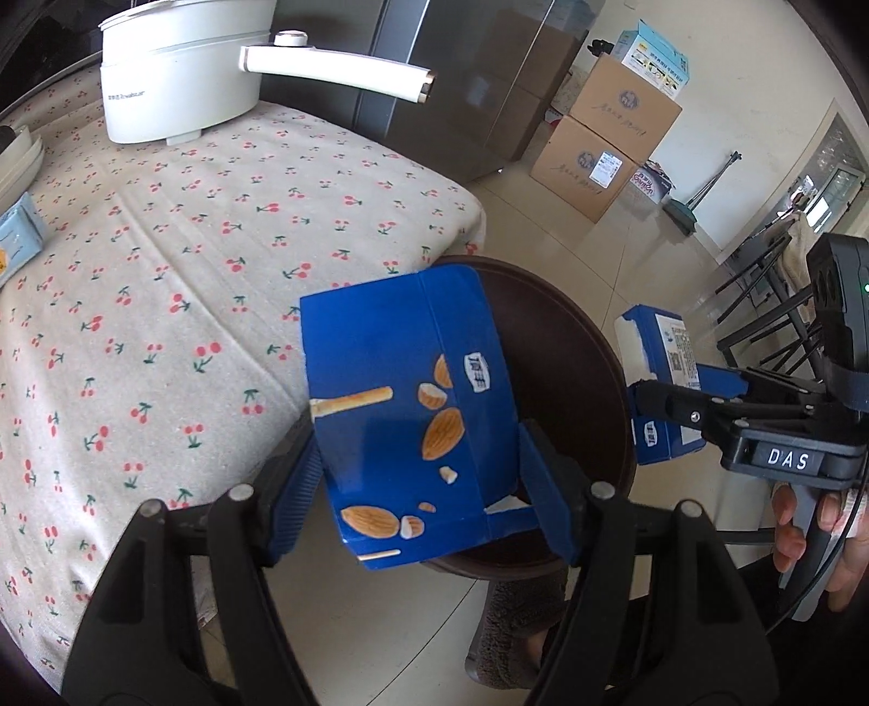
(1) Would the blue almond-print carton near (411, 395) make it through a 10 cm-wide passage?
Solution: Yep
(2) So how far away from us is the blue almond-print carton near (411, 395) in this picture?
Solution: ~10.5 cm
